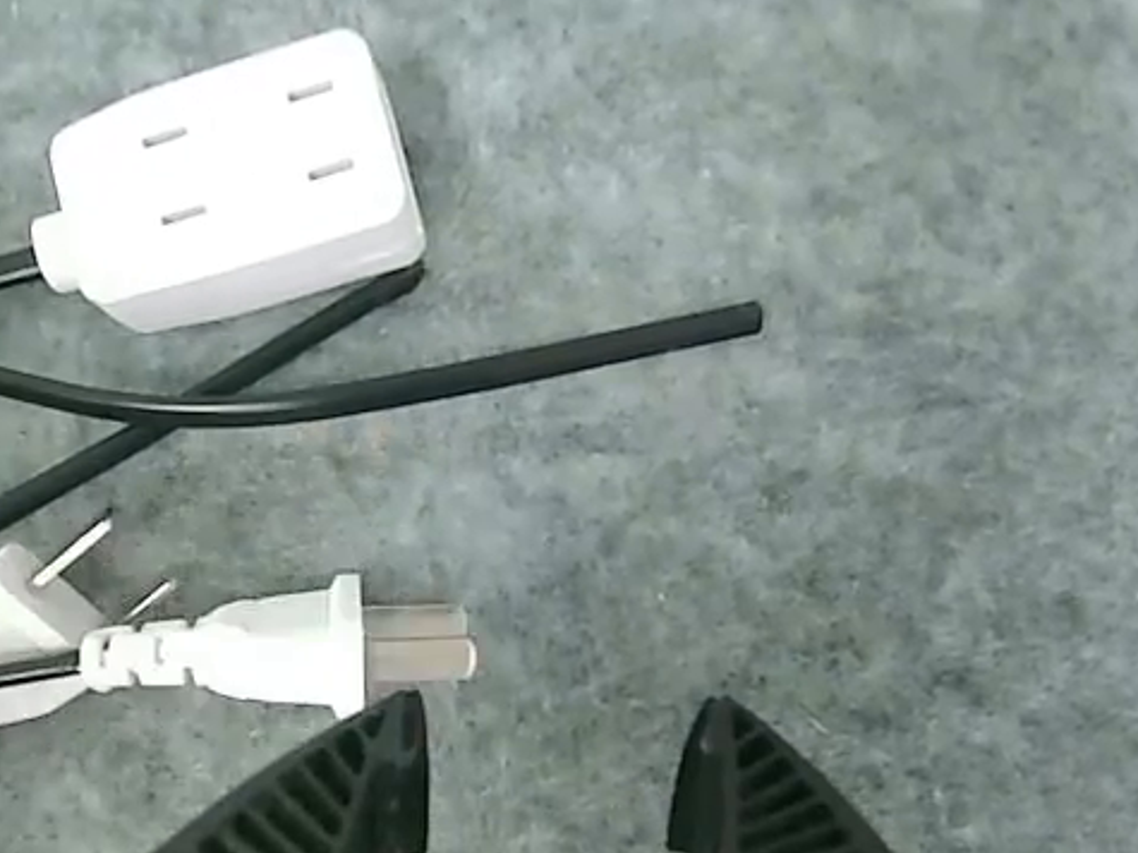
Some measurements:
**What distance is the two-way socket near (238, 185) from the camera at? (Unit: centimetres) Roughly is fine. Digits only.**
15

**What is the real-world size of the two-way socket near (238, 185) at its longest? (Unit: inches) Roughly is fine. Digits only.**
2

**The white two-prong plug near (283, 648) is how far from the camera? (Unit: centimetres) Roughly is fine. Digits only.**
15

